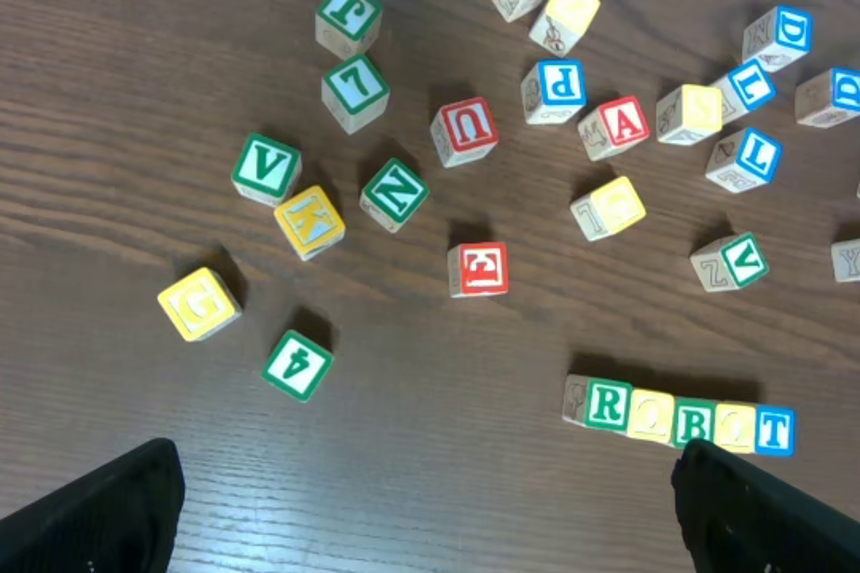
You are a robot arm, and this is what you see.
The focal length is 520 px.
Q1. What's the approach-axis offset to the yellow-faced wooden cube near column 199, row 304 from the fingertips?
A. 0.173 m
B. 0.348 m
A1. A

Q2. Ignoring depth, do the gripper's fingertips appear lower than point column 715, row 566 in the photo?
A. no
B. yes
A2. A

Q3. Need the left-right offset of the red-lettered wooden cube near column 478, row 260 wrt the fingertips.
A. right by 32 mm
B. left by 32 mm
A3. A

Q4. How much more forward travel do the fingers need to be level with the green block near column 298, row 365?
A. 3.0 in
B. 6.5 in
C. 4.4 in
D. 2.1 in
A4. B

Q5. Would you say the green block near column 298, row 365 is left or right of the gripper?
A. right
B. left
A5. B

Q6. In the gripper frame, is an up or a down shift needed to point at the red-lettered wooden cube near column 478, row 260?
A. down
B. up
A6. A

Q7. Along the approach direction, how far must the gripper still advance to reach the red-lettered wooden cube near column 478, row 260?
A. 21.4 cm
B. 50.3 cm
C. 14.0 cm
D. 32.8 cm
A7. A

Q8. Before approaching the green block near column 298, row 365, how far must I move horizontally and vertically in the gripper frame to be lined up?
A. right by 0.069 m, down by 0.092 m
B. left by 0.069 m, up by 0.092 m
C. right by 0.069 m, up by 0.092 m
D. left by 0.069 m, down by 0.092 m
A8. D

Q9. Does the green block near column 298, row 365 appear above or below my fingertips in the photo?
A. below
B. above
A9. B

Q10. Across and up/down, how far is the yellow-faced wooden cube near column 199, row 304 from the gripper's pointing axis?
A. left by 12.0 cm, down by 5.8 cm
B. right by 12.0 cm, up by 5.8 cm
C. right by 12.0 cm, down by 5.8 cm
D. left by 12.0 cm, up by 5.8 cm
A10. A

